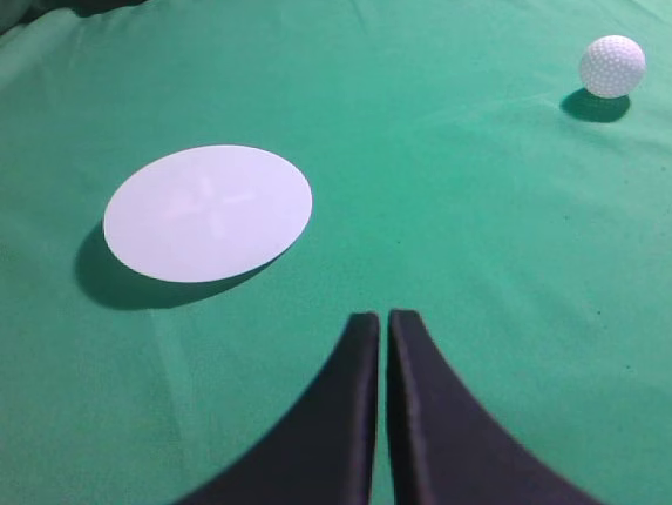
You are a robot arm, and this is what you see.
fingertip approach distance the flat white round plate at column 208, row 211: 216 mm.
L/R of the flat white round plate w.r.t. gripper: Left.
